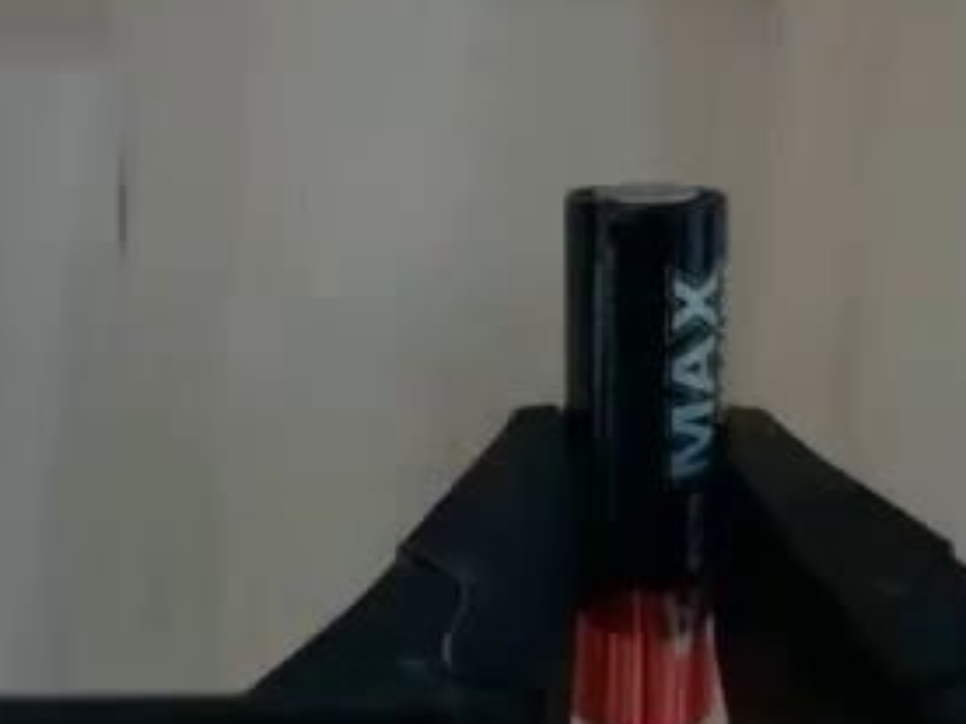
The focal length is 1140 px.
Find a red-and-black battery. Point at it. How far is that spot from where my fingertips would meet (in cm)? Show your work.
Where the fingertips would meet: pixel (626, 456), depth ~ 10.9 cm
Red-and-black battery: pixel (642, 400), depth ~ 9.1 cm
Forward = object depth - fingertip depth = 9.1 - 10.9 = -1.8 cm
Right of the fingertips ~ -0.1 cm
Down from the fingertips ~ -0.8 cm
Distance = sqrt(forward**2 + right**2 + down**2) = sqrt((-1.8)**2 + (-0.1)**2 + (-0.8)**2) = 2.0 cm
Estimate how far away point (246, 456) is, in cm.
15.2
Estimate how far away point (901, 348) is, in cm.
15.7
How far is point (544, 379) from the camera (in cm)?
15.5
